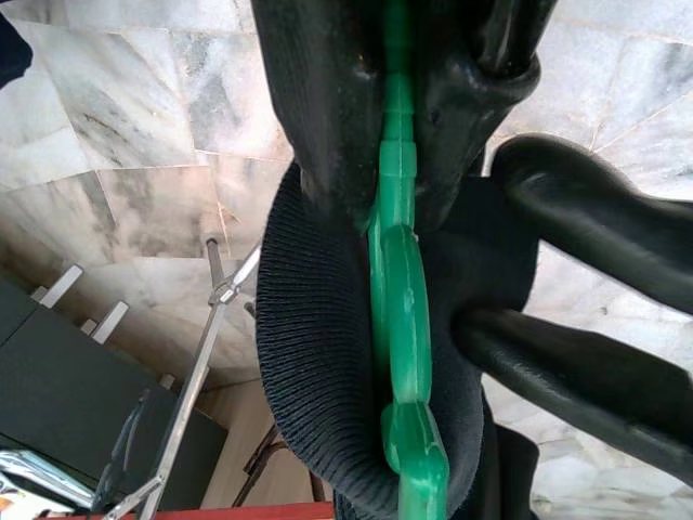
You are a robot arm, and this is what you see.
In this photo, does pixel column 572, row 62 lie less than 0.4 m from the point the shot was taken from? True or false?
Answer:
False
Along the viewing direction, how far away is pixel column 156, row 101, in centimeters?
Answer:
Estimated at 93.3 cm.
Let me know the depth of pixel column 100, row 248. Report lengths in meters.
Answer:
It's 1.316 m away.
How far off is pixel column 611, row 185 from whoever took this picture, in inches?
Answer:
The camera is 3.6 in from pixel column 611, row 185.
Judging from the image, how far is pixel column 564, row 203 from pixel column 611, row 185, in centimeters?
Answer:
It's about 1.1 cm.
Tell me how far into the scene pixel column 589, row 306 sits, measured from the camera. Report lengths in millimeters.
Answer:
It's about 1099 mm away.
